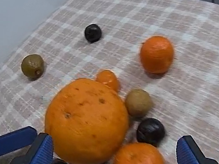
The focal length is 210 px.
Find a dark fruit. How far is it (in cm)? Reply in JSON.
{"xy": [150, 130], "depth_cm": 16.2}
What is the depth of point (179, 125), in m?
0.17
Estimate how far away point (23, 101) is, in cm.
25.6
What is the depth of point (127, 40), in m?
0.26
